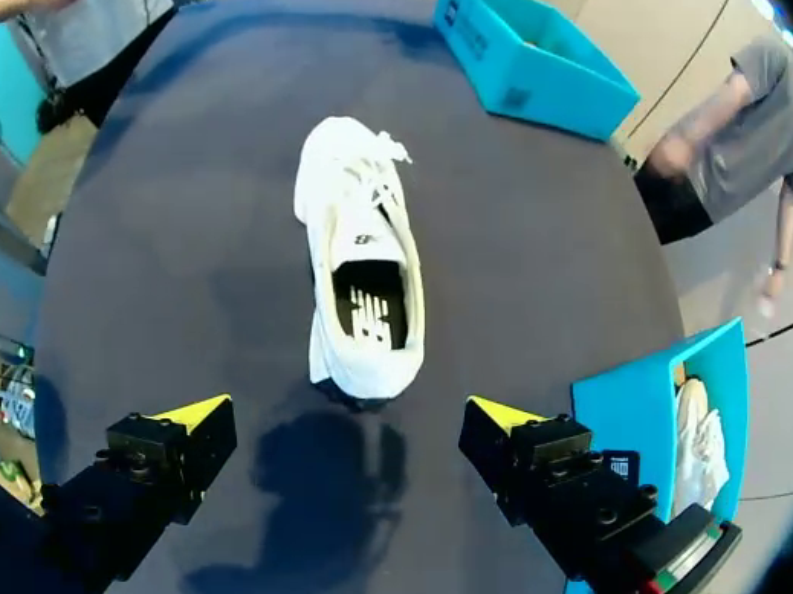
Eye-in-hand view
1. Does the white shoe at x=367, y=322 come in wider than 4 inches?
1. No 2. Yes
1
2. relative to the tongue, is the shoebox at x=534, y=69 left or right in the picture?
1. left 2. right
2
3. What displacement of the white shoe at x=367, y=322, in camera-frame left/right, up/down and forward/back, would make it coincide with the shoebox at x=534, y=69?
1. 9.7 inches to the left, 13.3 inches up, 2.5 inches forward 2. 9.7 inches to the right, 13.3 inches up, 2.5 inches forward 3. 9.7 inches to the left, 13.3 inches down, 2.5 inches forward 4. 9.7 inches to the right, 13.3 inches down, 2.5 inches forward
2
